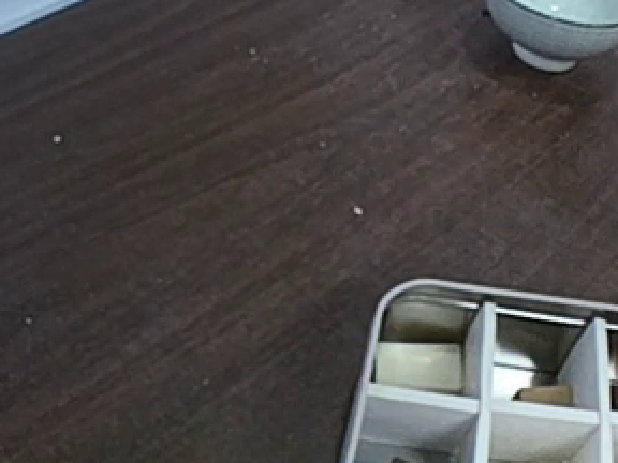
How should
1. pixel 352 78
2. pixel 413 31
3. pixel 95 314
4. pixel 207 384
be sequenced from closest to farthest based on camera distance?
pixel 207 384 → pixel 95 314 → pixel 352 78 → pixel 413 31

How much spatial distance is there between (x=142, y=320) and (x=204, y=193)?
0.085m

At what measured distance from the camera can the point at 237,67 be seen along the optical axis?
1.490 feet

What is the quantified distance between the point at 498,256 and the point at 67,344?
0.212m

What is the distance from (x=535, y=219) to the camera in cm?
37.6

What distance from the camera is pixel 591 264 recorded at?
1.166 ft

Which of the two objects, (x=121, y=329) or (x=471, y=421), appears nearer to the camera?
(x=471, y=421)

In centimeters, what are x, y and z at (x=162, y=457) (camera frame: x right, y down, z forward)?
(-5.7, 9.3, 27.9)

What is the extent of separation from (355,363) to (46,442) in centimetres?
13.6

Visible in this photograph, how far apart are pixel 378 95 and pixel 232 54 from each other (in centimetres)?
10.2

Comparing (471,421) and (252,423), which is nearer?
(471,421)

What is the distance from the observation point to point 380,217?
373 mm

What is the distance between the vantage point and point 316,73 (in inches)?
17.80

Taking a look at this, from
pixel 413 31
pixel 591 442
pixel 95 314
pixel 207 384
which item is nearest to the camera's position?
pixel 591 442

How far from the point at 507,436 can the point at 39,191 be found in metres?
0.268

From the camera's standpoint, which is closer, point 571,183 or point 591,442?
point 591,442

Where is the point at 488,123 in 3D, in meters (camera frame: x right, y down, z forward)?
(0.110, -0.064, 0.428)

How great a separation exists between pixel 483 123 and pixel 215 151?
0.534 feet

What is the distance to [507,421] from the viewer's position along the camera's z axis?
24.8 centimetres

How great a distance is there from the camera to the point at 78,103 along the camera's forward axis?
16.77 inches

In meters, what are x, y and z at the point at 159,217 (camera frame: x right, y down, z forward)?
(-0.076, -0.007, 0.365)

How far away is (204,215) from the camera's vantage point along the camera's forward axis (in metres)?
0.368

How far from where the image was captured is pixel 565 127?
0.427m
